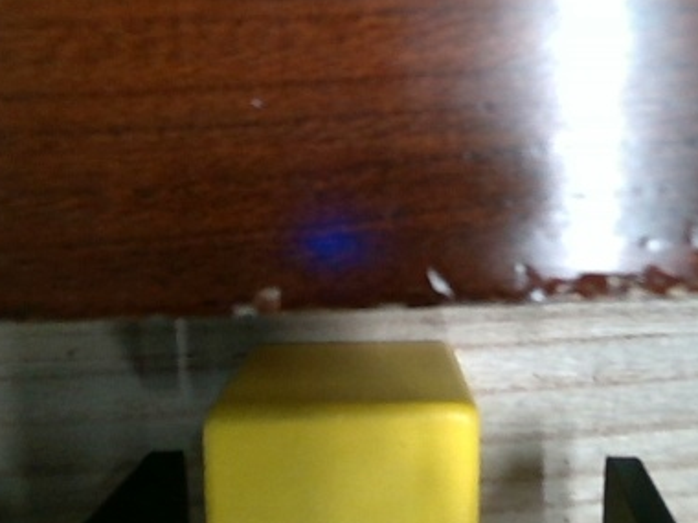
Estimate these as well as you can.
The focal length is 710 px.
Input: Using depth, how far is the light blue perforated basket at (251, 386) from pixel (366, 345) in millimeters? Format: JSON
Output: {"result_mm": null}
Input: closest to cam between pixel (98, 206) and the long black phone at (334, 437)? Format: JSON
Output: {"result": null}
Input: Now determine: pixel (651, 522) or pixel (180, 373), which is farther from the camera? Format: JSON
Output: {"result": "pixel (180, 373)"}
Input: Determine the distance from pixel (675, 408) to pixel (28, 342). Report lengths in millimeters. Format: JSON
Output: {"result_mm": 157}
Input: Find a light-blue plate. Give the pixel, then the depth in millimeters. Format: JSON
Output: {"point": null, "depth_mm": null}
